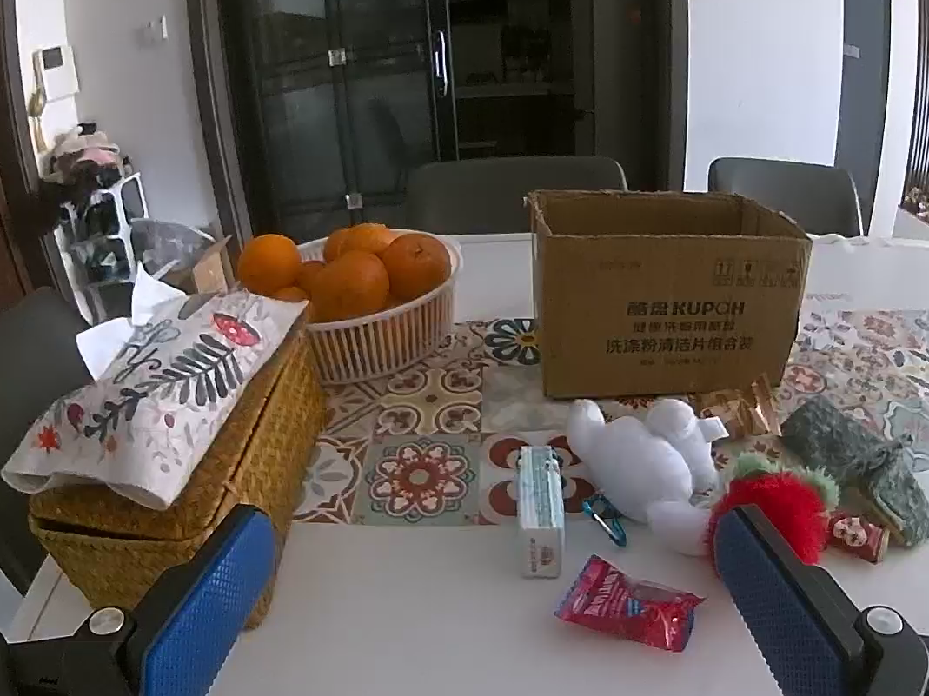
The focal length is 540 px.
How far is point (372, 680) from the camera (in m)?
0.259
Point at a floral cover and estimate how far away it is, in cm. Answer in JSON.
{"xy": [179, 463], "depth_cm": 24.1}
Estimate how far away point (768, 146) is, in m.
1.515
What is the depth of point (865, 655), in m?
0.057
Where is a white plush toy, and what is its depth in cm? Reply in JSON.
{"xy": [653, 463], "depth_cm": 33.2}
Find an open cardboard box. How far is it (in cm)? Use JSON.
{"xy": [665, 294], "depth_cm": 41.0}
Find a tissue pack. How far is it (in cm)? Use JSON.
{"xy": [540, 514], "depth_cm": 30.0}
